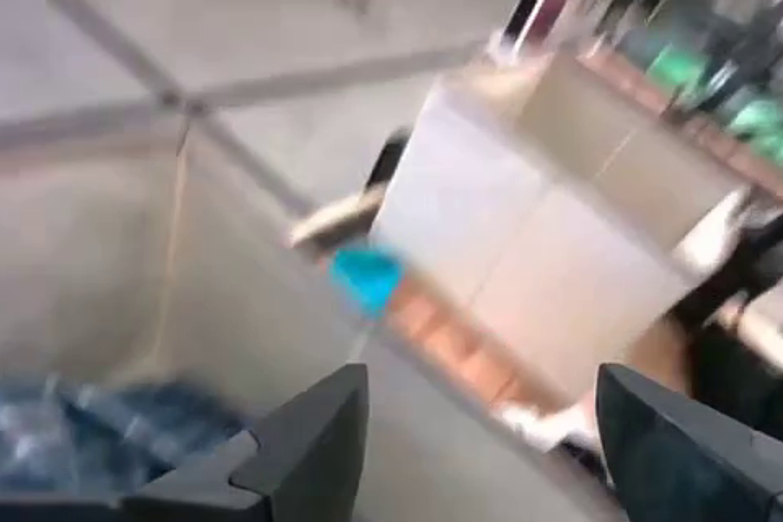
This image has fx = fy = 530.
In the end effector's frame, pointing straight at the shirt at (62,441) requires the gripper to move down.
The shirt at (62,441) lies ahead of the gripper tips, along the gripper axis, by 4.2 inches.
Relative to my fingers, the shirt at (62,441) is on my left.
